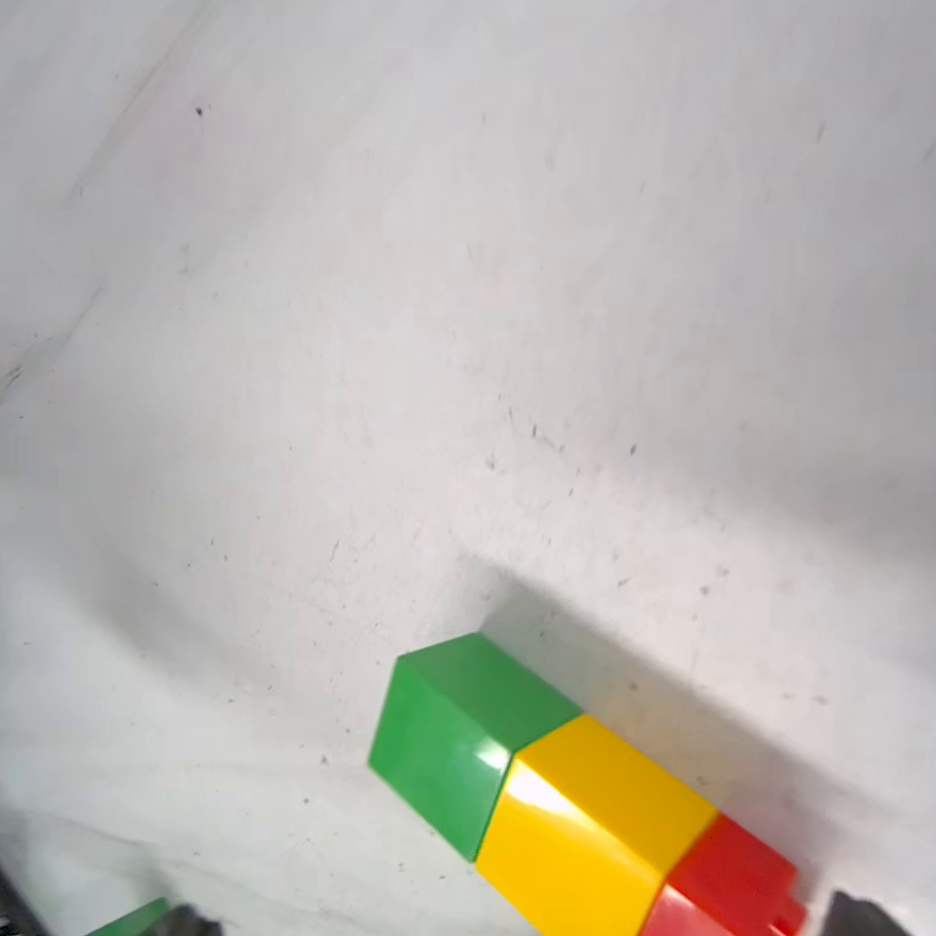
<question>How far should the jaws open to grab the yellow cube located at (593, 824)? A rough figure will do. Don't use digits.</question>
<answer>four centimetres</answer>
<question>Give the 3D distance separating the green cube located at (465, 711) and the yellow cube located at (593, 824). A rough figure will do. Don't use digits.</question>
<answer>four centimetres</answer>
<question>If I'm looking through this camera, how far away is the yellow cube located at (593, 824)? A rough figure will do. Don't use digits.</question>
<answer>fourteen centimetres</answer>
<question>How far is the green cube located at (465, 711) from where the picture was taken? A rough figure will do. Don't use digits.</question>
<answer>fifteen centimetres</answer>
